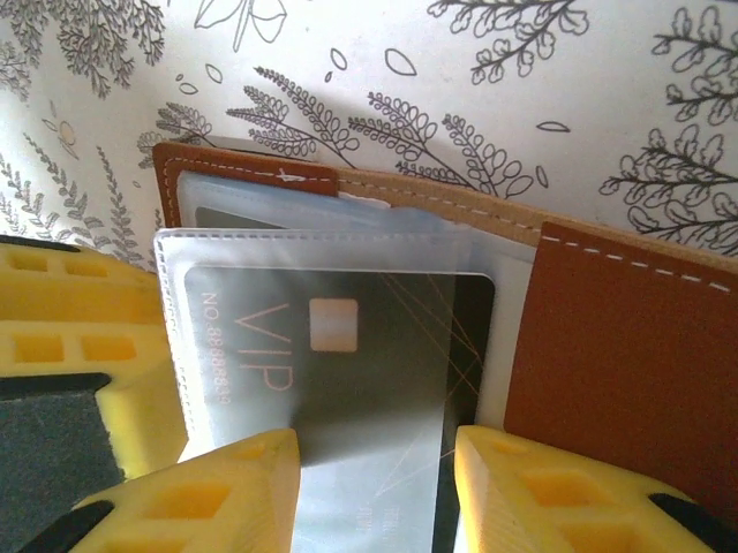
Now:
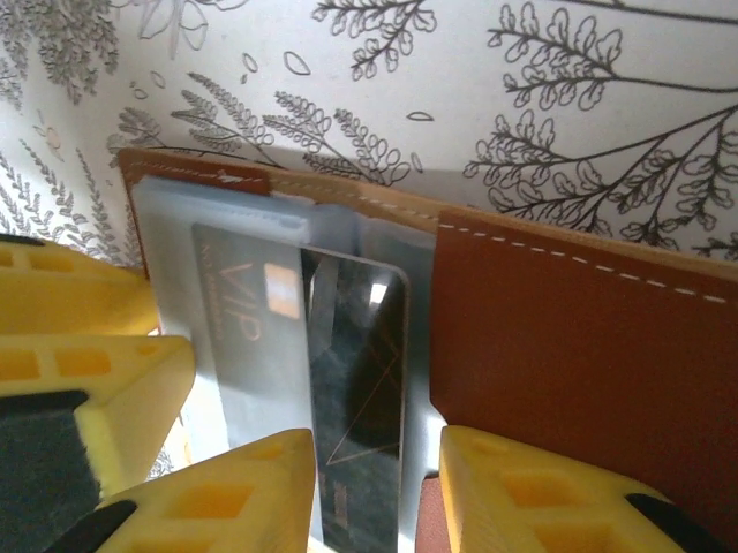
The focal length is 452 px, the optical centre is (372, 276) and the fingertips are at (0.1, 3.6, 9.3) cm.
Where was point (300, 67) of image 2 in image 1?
[404, 67]
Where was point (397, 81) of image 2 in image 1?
[529, 87]
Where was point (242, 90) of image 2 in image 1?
[324, 89]
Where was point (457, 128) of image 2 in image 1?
[598, 141]
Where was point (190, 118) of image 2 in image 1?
[252, 117]
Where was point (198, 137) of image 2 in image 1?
[260, 139]
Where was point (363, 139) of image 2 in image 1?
[477, 149]
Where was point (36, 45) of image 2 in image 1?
[55, 29]
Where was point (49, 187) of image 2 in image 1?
[56, 187]
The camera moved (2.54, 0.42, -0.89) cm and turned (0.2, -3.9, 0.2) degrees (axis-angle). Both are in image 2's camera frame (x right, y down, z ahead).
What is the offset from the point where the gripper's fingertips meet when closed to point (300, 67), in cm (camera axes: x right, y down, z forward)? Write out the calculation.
Same point in image 1: (404, 67)
Lens distortion: small
With the camera's turn undone = (404, 67) rotated by (-0.2, 3.9, -0.2) degrees = (434, 67)
Parallax in x = 434 - 300 = 134 px
Pixels from centre = 434 - 372 = 62 px
Depth = (focal length * move right - pixels from centre * move ahead) / parallax = (452 * 2.54 - 62 * (-0.89)) / 134 = (1148.08 - (-55.18)) / 134 = 1203.26 / 134 = 9.0 cm
Right of the camera = (x - centre x) * depth / focal length = (300 - 372) * 9.0 / 452 = -1.4 cm
Down from the camera = (y - centre y) * depth / focal length = (67 - 276) * 9.0 / 452 = -4.2 cm
From the fingertips = (right, down, depth) - fingertips = (-1.4, -4.2, 9.0) - (0.1, 3.6, 9.3) = (-1.5, -7.8, -0.3) cm
Would the fingertips close on that exact spot? no
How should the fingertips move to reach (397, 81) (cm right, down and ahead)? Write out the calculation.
Same point in image 1: (529, 87)
Lens distortion: small
With the camera's turn undone = (529, 87) rotated by (-0.2, 3.9, -0.2) degrees = (563, 83)
Parallax in x = 563 - 397 = 166 px
Pixels from centre = 563 - 372 = 191 px
Depth = (focal length * move right - pixels from centre * move ahead) / parallax = (452 * 2.54 - 191 * (-0.89)) / 166 = (1148.08 - (-169.99)) / 166 = 1318.07 / 166 = 7.9 cm
Right of the camera = (x - centre x) * depth / focal length = (397 - 372) * 7.9 / 452 = 0.4 cm
Down from the camera = (y - centre y) * depth / focal length = (81 - 276) * 7.9 / 452 = -3.4 cm
From the fingertips = (right, down, depth) - fingertips = (0.4, -3.4, 7.9) - (0.1, 3.6, 9.3) = (0.3, -7.0, -1.4) cm
Would the fingertips close on that exact spot? no
